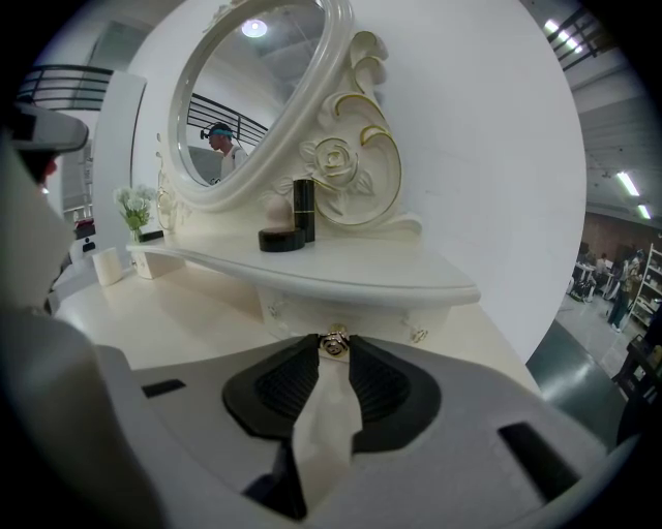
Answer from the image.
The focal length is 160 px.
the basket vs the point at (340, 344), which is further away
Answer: I don't see the basket anywhere in the frame.
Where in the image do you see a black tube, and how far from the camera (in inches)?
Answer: (302, 211), 6.9 in
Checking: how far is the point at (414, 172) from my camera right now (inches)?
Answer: Maybe 7.9 in.
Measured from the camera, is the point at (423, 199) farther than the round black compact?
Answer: Yes.
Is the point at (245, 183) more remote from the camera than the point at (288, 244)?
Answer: Yes.
